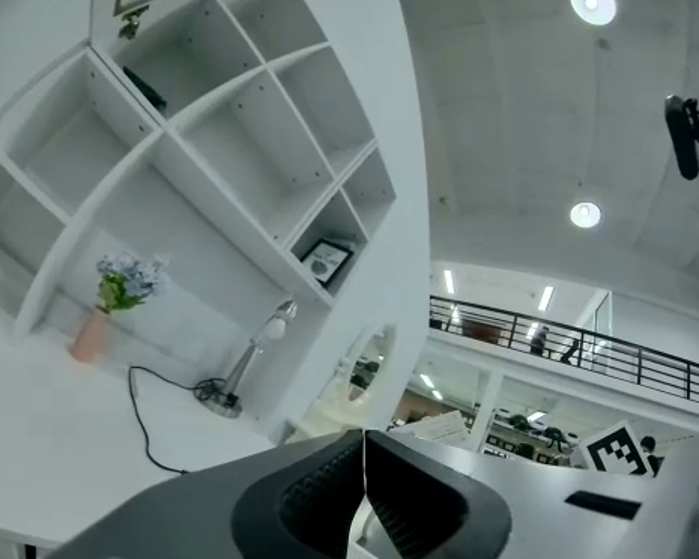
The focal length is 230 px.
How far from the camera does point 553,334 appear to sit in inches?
124.73

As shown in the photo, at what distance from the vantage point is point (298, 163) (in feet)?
2.431

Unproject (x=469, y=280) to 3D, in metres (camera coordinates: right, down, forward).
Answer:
(2.933, -0.050, 5.191)

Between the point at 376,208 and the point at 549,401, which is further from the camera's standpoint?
the point at 549,401

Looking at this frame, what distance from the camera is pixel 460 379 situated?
408.1 centimetres

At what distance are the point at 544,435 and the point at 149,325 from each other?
14.867ft

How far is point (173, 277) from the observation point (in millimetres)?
596

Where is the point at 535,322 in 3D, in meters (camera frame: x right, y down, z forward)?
(3.464, 0.677, 3.437)

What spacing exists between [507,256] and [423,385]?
3563 millimetres

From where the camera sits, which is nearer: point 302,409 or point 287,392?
point 287,392

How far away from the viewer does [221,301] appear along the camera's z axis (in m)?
0.723

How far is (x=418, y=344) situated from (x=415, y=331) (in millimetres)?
264

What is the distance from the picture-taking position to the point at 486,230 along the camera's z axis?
4.884 meters

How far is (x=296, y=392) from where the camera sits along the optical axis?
3.352 feet

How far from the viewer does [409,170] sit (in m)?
1.557

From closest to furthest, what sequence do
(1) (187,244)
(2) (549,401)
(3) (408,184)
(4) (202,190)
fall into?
(4) (202,190) < (1) (187,244) < (3) (408,184) < (2) (549,401)

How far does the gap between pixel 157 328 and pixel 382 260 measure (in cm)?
119.4

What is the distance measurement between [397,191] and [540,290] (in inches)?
207.01

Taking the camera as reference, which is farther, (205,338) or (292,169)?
(292,169)

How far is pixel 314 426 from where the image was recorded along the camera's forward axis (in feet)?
3.367

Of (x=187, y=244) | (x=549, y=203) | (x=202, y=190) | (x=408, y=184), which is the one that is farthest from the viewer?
(x=549, y=203)

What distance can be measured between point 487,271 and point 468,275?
0.489 metres

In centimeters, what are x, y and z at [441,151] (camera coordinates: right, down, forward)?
(191.3, -282.8, 451.0)
